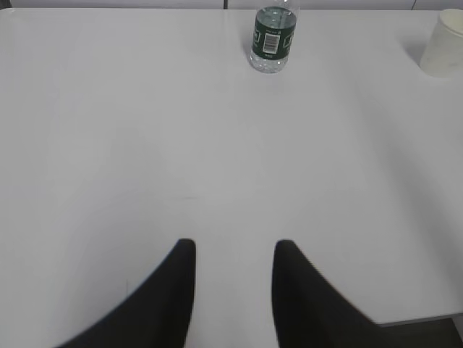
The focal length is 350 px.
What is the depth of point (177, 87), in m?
0.511
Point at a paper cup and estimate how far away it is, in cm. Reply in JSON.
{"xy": [443, 56], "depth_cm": 57.8}
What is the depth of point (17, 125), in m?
0.441
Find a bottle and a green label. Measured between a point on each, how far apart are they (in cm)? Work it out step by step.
Bottle: at (275, 17), depth ≈ 49.8 cm
Green label: at (272, 43), depth ≈ 51.9 cm
Offset in the image plane ≈ 2.8 cm
Depth offset = 51.9 − 49.8 = 2.1 cm
Total distance = √(offset in the image plane² + depth offset²) = √(2.8² + 2.1²) = 3.5 cm
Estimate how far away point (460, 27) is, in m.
0.542
